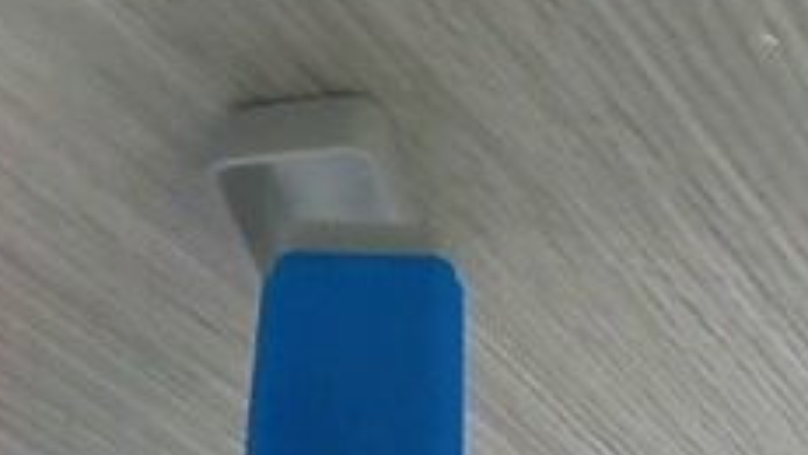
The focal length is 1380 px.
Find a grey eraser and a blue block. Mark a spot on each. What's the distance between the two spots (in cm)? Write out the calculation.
Grey eraser: pixel (320, 180), depth ≈ 18.1 cm
Blue block: pixel (355, 428), depth ≈ 12.9 cm
Offset in the image plane ≈ 3.0 cm
Depth offset = 18.1 - 12.9 = 5.2 cm
Distance = sqrt(offset in the image plane^2 + depth offset^2) = sqrt(3.0^2 + 5.2^2) = 6.0 cm
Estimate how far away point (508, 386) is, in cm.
21.8
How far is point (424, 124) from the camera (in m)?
0.174
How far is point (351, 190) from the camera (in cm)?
18.1
